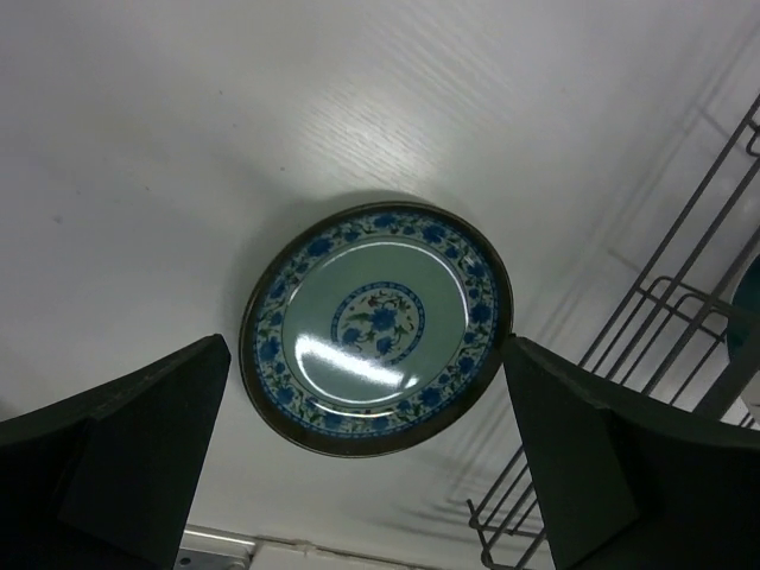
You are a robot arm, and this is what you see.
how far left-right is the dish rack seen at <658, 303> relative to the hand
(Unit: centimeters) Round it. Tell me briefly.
Should be 19 centimetres to the right.

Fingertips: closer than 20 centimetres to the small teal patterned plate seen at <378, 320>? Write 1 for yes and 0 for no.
1

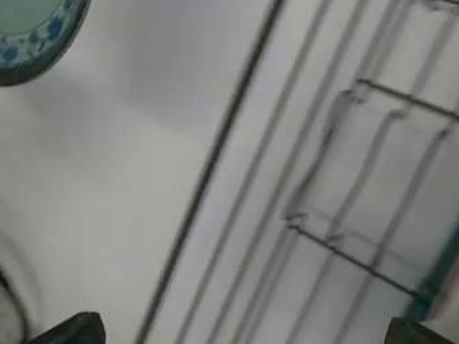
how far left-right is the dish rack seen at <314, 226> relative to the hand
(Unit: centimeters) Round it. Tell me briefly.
Should be 5 centimetres to the right.

